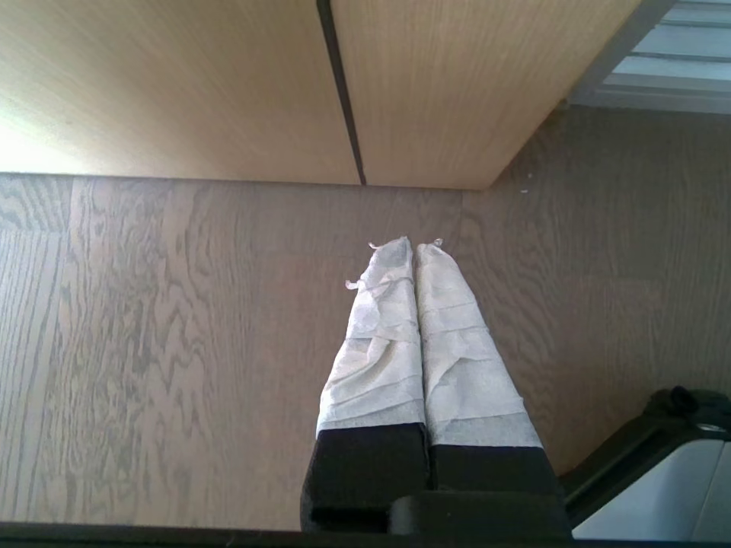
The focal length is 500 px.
Pick the nearer of the wood floor at (102, 343) and the tan wood-grain panel at (177, 84). -> The tan wood-grain panel.
Could you work out the distance between the wood floor at (102, 343) and the tan wood-grain panel at (177, 84)? Answer in cm. -> About 41.0 centimetres.
Between pixel (142, 163) and pixel (416, 67), which is nearer the lens? -> Pixel (416, 67).
How far is it from pixel (205, 97) over to pixel (416, 67)? Answer in cm. -> About 16.7 centimetres.
Pixel (205, 97) vs pixel (544, 77): is the first one farther from the camera? -> Yes.
What is the distance between the camera and pixel (549, 43)? Answer in cm. -> About 28.7 centimetres.
Quick one: depth of pixel (547, 164)? Answer in cm. -> About 63.1 centimetres.
